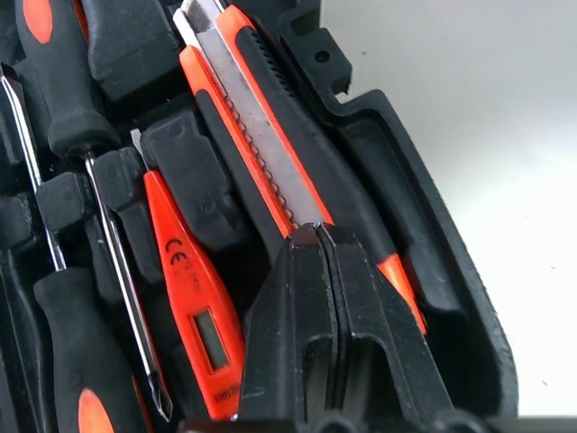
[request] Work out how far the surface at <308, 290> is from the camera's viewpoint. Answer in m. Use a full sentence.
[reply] The z-distance from the camera to the surface at <308, 290> is 0.066 meters.
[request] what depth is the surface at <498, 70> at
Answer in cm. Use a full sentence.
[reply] The camera sees the surface at <498, 70> at a depth of 13.3 centimeters.
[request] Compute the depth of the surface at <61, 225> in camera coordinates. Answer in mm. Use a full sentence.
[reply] Measured from the camera, the surface at <61, 225> is 121 millimeters away.
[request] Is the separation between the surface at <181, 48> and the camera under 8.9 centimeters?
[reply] no
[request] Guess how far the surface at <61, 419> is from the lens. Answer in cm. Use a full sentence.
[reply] Seen from the camera, the surface at <61, 419> lies at a depth of 10.5 centimeters.
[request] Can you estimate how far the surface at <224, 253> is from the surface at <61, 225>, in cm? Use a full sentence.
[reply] The actual distance between the surface at <61, 225> and the surface at <224, 253> is close to 5.8 centimeters.
